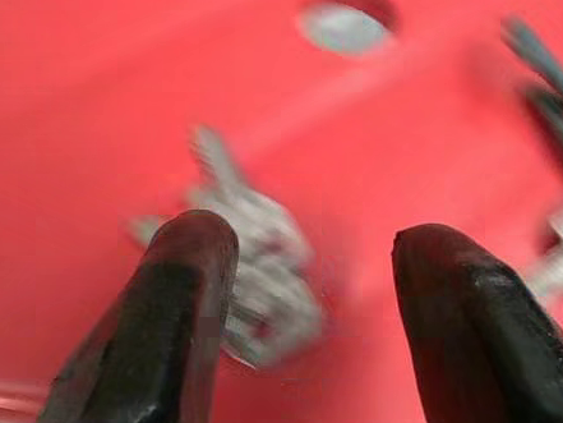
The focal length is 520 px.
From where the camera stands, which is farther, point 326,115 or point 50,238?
point 326,115

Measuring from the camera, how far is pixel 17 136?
0.452ft

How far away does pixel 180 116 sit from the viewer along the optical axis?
0.14 meters

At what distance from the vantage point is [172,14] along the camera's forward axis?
159 millimetres

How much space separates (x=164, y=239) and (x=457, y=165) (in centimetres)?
9.0

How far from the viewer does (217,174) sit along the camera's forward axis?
13.4 centimetres

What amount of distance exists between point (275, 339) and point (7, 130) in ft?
0.30

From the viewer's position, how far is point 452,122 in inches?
5.79

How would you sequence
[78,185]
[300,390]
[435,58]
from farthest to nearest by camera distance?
[435,58] > [78,185] > [300,390]

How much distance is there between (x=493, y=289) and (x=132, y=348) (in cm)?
4.6

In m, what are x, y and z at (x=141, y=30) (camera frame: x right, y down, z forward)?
(-0.042, -0.054, 0.156)

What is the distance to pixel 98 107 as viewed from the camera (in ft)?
0.47

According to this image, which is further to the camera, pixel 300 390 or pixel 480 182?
pixel 480 182

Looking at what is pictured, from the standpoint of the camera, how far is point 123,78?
0.486 ft

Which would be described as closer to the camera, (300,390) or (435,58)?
(300,390)

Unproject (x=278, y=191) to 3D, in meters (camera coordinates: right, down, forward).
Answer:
(-0.001, -0.005, 0.136)

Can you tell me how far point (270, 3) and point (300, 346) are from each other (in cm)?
10.8

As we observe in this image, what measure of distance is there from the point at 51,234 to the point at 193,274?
0.07 m

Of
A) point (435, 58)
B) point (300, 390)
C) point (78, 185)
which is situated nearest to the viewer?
point (300, 390)

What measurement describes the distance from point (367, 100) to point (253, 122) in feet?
0.11

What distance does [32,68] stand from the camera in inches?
5.81

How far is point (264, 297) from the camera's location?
11.7cm

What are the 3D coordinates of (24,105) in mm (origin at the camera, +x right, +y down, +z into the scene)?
(-70, -29, 142)
